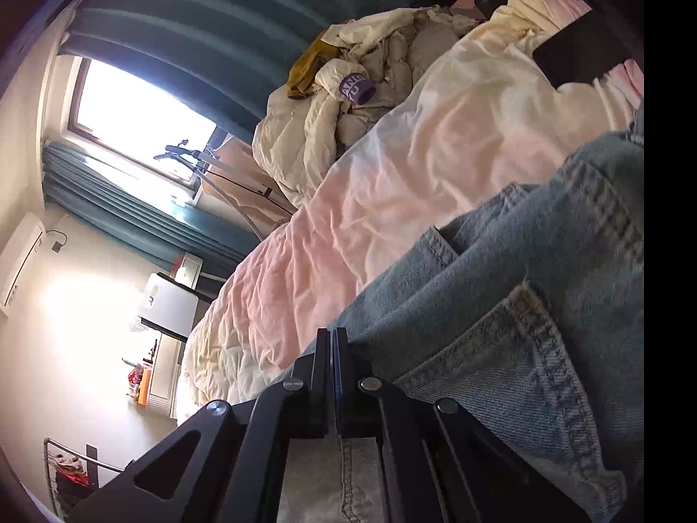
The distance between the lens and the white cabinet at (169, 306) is 117.4 centimeters.
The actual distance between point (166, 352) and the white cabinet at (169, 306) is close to 29.2 centimeters.
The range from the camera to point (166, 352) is 117.6 centimeters.
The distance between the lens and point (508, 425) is 6.3 centimeters.
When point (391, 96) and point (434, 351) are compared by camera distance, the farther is point (391, 96).
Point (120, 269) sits 150.0 centimeters from the camera.
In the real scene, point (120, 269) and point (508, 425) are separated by 222.5 centimeters, point to point.
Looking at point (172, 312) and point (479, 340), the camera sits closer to point (479, 340).
